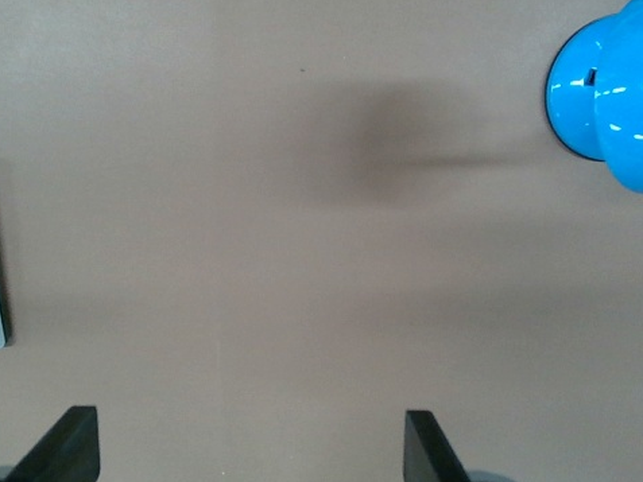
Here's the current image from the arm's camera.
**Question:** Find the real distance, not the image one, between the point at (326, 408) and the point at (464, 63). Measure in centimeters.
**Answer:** They're about 39.7 cm apart.

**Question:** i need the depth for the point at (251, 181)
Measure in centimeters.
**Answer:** Around 52.9 cm.

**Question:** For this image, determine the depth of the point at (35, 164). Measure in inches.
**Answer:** 20.2 in from the camera.

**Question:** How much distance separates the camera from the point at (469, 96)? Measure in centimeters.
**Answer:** Looks like 52.1 cm.

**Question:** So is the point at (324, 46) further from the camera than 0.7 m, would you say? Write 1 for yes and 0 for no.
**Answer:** 0

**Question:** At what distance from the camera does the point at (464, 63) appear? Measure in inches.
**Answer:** The point at (464, 63) sits about 20.2 in away.

